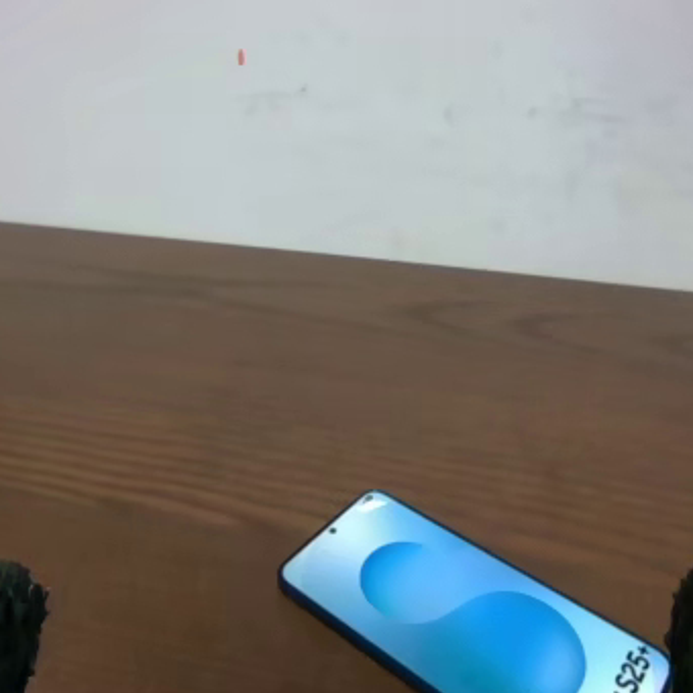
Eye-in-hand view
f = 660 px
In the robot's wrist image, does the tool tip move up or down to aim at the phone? Should be down.
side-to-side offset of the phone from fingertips 6.1 cm right to line up with the phone.
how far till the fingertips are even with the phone Close to 11.6 cm.
